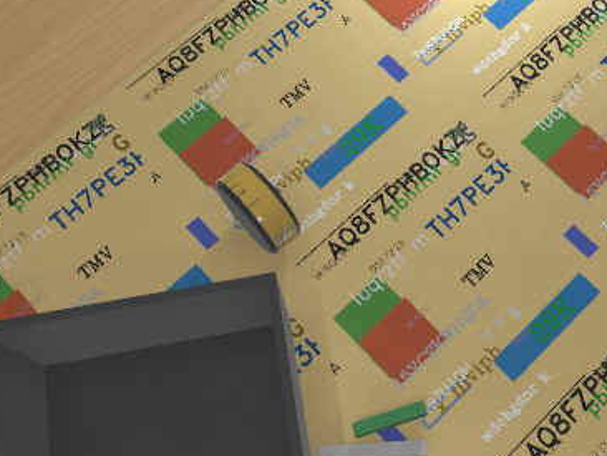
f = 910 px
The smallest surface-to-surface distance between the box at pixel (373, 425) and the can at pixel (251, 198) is 16.3 centimeters.
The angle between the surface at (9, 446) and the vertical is 0°.
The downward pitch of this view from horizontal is 72°.
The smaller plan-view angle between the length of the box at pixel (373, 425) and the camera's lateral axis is 16°.
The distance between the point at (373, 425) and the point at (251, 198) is 22.2 centimeters.
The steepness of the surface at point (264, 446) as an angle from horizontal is 0°.
